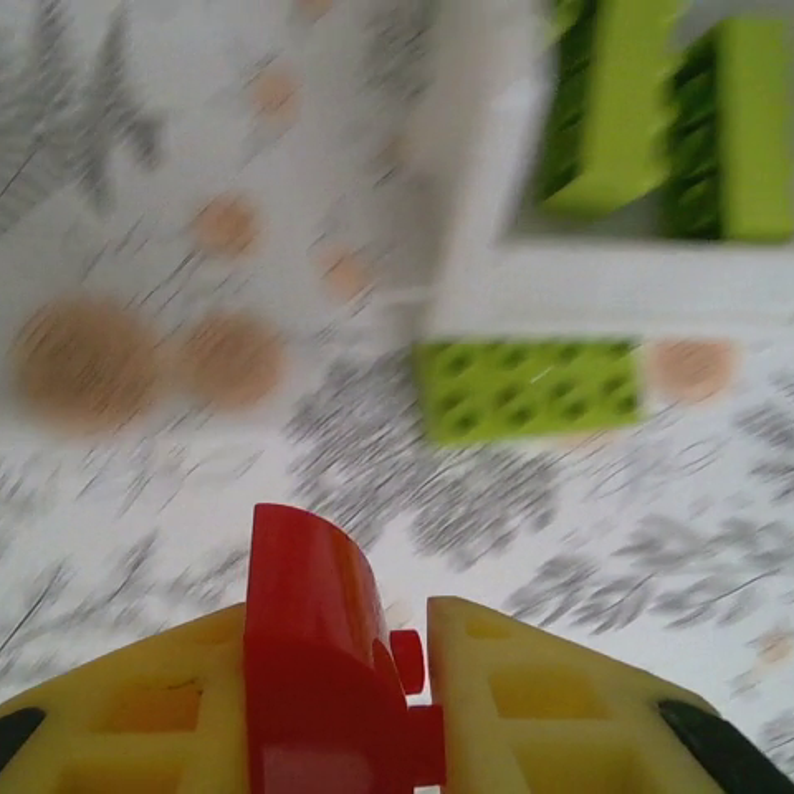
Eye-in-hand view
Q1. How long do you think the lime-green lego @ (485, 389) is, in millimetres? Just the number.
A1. 62

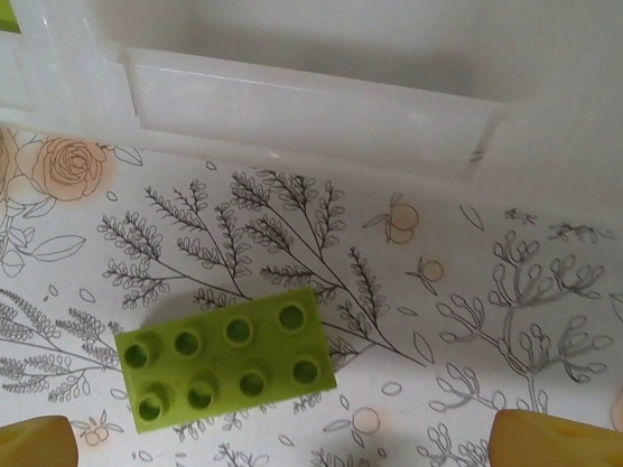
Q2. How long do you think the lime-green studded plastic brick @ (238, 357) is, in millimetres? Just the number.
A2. 62

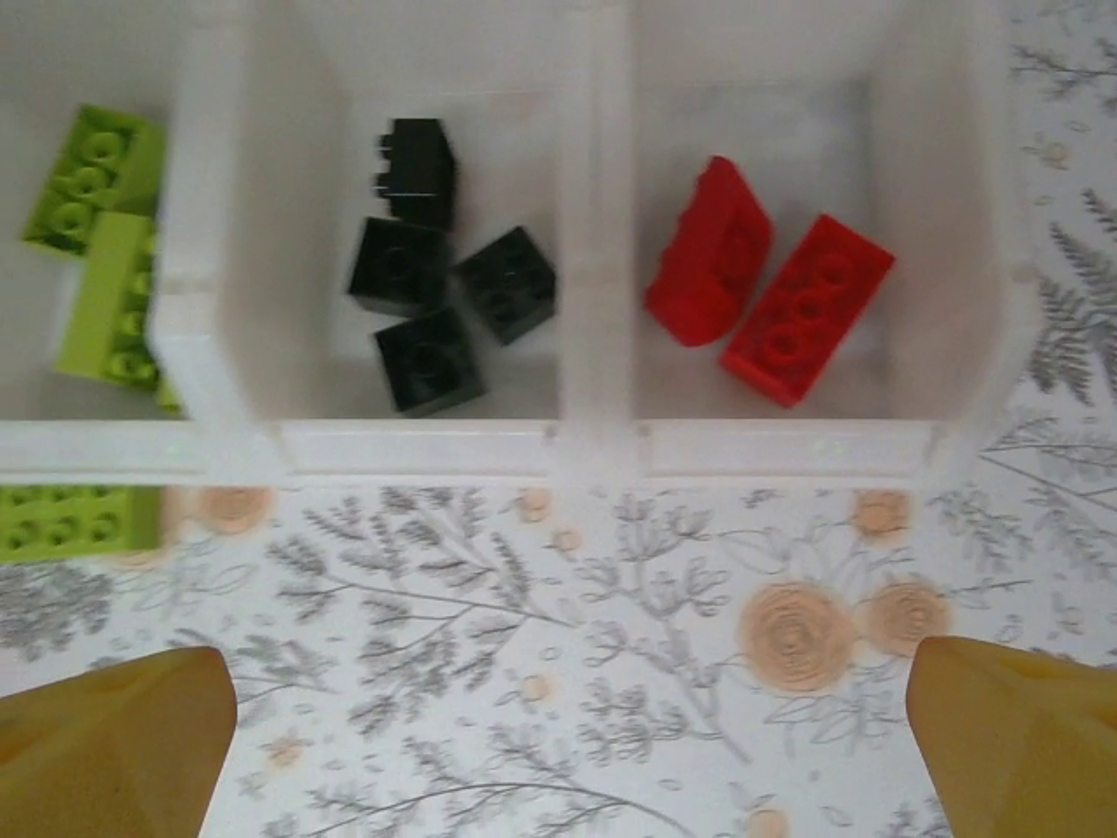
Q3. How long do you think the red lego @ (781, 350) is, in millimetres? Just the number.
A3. 66

